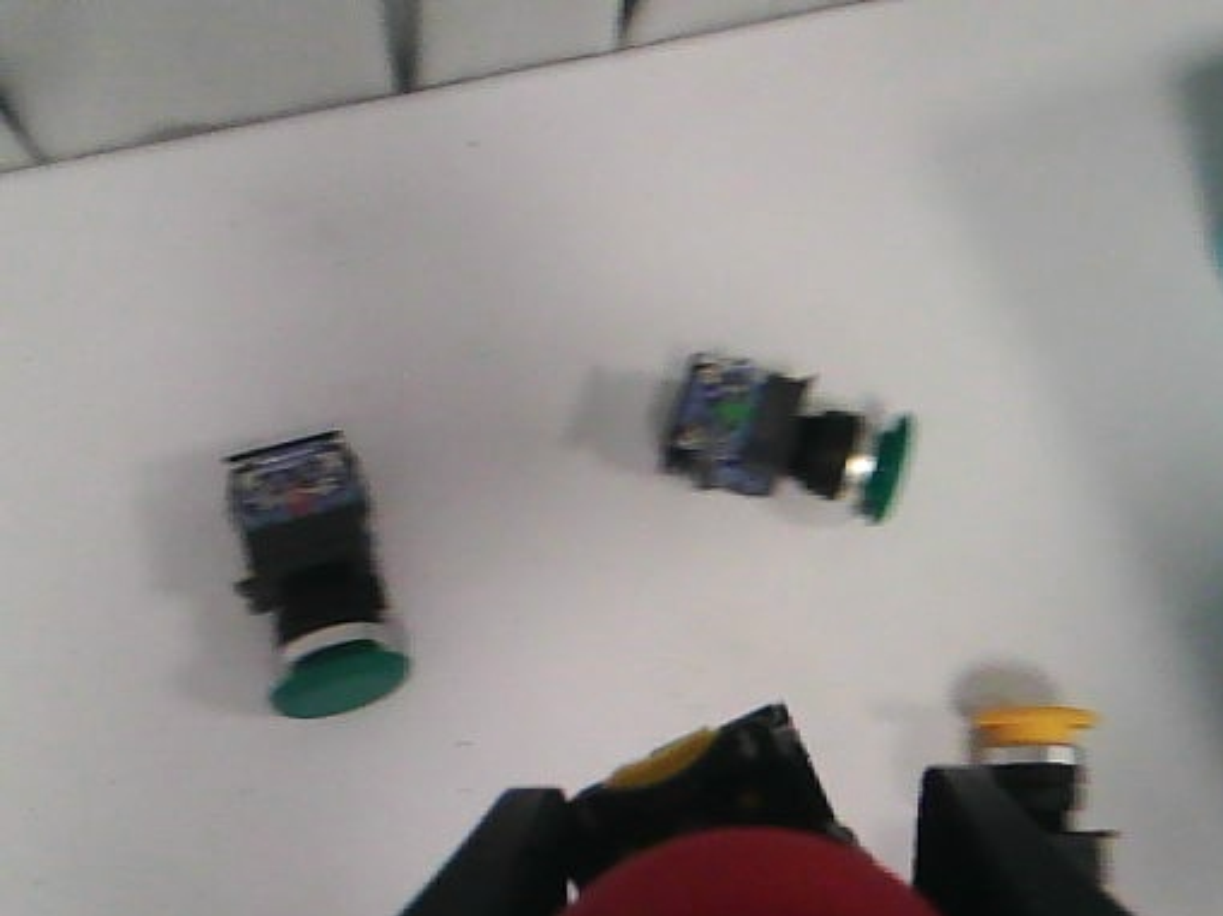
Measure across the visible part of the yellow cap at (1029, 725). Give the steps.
Physical span ~ 3.6 cm
Edges: (974, 728), (1096, 723)
Span in the image = sqrt((1096 - 974)**2 + (728 - 723)**2) = 122 px
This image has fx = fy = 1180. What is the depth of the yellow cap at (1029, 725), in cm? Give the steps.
Distance = focal length * physical span / span in the image = 1180 * 3.6 / 122 = 34.8 cm
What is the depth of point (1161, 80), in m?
0.465
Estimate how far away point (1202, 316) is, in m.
0.438
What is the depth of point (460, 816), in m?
0.344
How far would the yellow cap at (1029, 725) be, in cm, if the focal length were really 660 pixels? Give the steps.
Distance = focal length * physical span / span in the image = 660 * 3.6 / 122 = 19.5 cm
